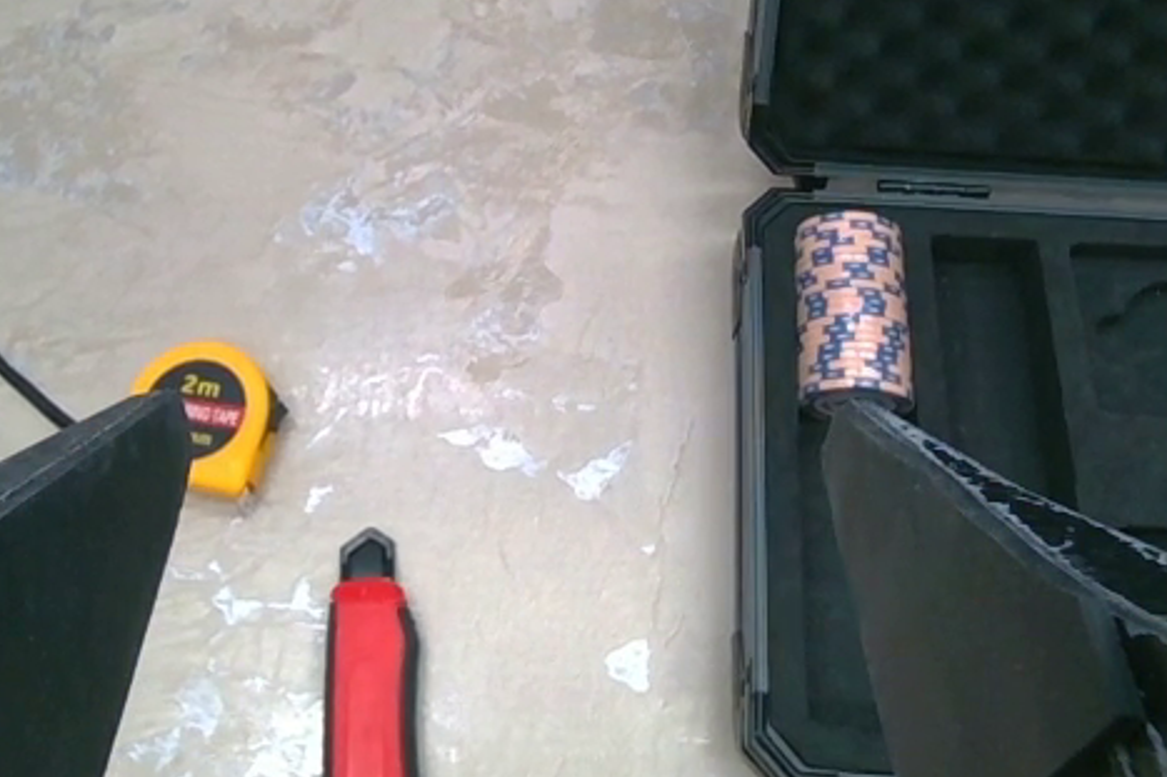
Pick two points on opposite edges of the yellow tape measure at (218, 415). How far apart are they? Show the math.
True size ~ 6.1 cm
Edge pixels: (181, 349), (256, 482)
Apparent size = sqrt((256 - 181)**2 + (482 - 349)**2) = 153 px
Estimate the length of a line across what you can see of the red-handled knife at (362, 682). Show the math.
True size ~ 3.0 cm
Edge pixels: (328, 682), (416, 682)
Apparent size = 416 - 328 = 88 px
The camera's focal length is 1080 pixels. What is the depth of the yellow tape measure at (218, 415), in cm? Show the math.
Depth = focal length * true size / apparent size = 1080 * 6.1 / 153 = 43.1 cm
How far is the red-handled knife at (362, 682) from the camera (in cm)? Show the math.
Depth = focal length * true size / apparent size = 1080 * 3.0 / 88 = 36.8 cm
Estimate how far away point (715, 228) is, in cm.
46.9
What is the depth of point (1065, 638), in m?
0.080
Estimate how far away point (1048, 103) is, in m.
0.421
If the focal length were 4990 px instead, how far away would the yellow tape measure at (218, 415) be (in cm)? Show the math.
Depth = focal length * true size / apparent size = 4990 * 6.1 / 153 = 198.9 cm
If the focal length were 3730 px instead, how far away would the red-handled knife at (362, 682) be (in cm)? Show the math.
Depth = focal length * true size / apparent size = 3730 * 3.0 / 88 = 127.2 cm
